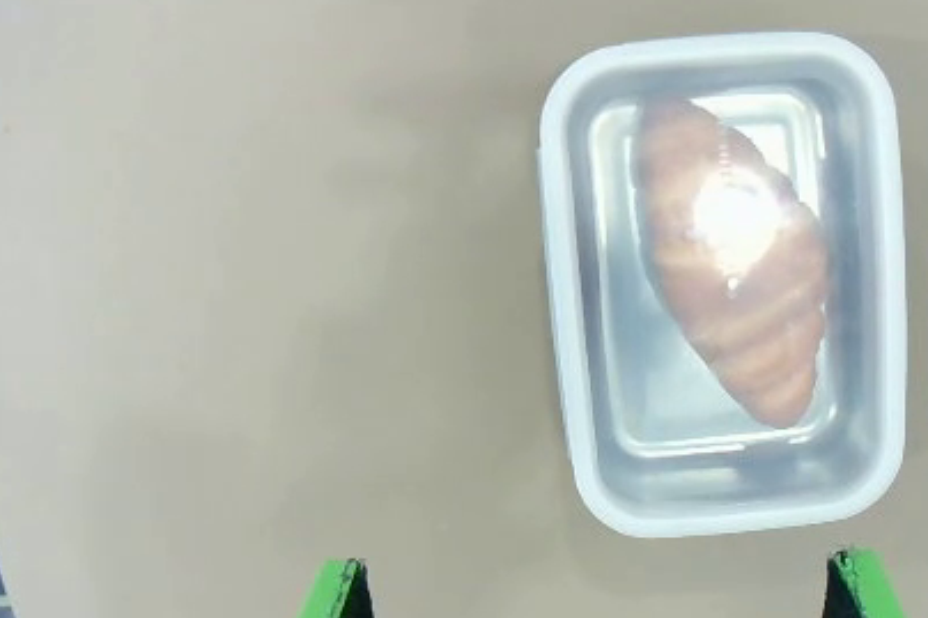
(1) is the container at (671, 460) thinner than 10 cm across
Solution: No
(2) What's the biggest dimension of the bread at (738, 253)?
Solution: 14.3 cm
(3) Estimate the bread at (738, 253)'s real width, not how big it looks in the image.
Solution: 6.9 cm
(4) Seen from the camera, which is farther off, the bread at (738, 253) or the container at (671, 460)?
Solution: The container
(5) How much distance lies between the container at (671, 460) and the bread at (738, 253), point to point?
Solution: 11.5 cm
